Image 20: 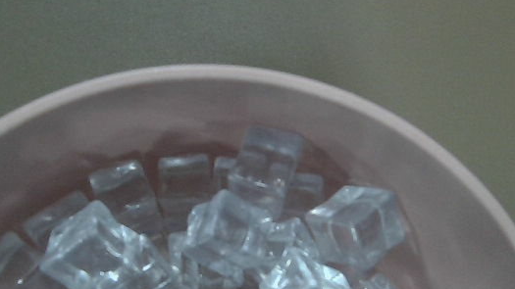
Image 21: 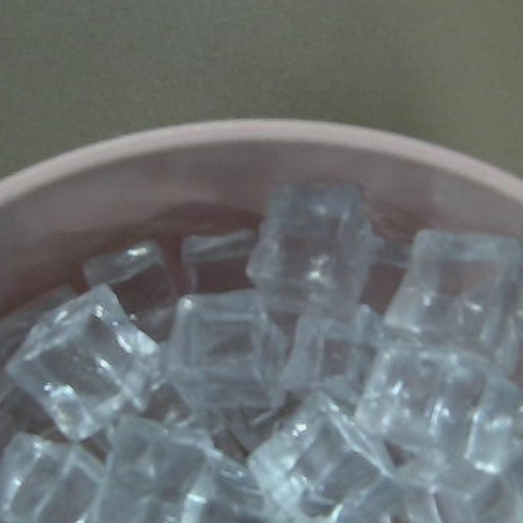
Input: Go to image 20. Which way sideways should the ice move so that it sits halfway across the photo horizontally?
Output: left
